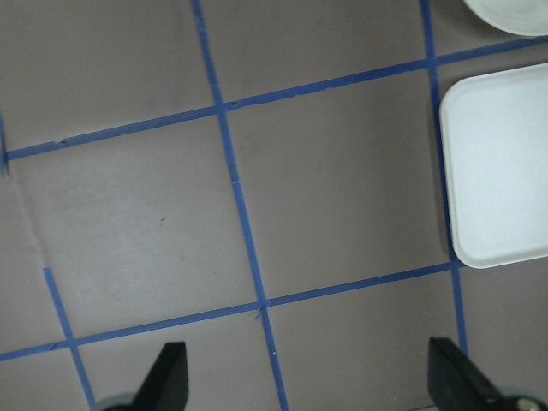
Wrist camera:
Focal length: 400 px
1. What's the distance from the claw tips to the white tray at 493,115, in centimetres?
40.7 centimetres
